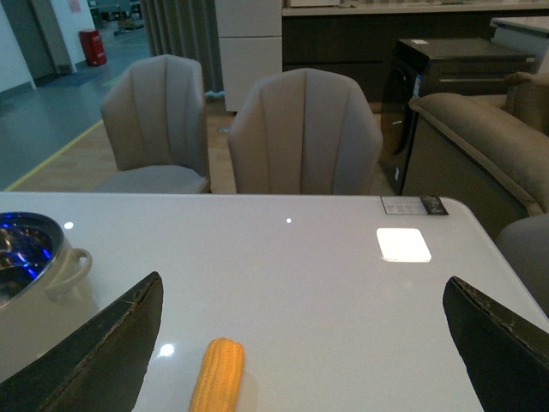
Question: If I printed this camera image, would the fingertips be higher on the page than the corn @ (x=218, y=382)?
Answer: yes

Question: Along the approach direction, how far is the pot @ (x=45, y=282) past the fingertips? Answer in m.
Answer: 0.224 m

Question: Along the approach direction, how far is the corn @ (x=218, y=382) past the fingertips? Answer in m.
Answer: 0.154 m

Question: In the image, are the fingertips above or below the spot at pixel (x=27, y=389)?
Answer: above

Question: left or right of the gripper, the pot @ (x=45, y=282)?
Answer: left

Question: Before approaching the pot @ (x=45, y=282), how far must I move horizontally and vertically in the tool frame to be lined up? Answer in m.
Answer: left 0.278 m, down 0.203 m

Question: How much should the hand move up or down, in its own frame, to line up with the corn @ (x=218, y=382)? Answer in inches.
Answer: down 11.2 in

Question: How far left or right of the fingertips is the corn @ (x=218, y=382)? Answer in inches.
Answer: left 2.8 in

